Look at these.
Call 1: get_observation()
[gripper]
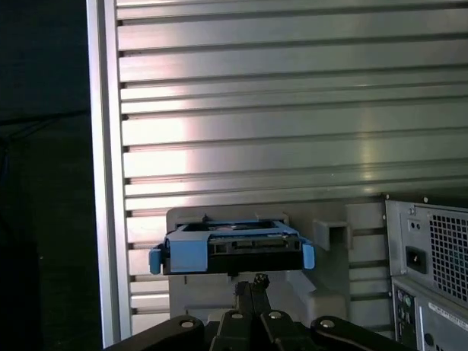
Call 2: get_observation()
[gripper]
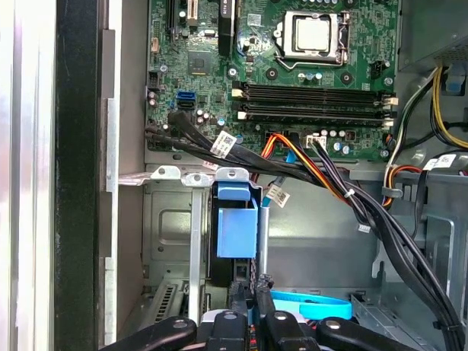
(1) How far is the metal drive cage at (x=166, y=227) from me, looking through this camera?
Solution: 312 millimeters
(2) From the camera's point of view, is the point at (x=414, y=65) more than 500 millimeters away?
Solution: No
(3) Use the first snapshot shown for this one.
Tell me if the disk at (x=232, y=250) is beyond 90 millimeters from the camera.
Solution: Yes
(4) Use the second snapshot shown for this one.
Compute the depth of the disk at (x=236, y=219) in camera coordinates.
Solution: 159 millimeters
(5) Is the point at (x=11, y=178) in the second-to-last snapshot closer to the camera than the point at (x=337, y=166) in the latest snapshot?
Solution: No
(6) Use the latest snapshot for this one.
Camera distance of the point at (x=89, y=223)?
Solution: 138 millimeters
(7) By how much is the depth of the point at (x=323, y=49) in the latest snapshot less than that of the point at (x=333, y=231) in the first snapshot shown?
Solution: 50 millimeters
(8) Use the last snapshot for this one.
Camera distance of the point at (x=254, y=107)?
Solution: 285 millimeters
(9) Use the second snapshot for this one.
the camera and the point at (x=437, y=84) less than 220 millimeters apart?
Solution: No
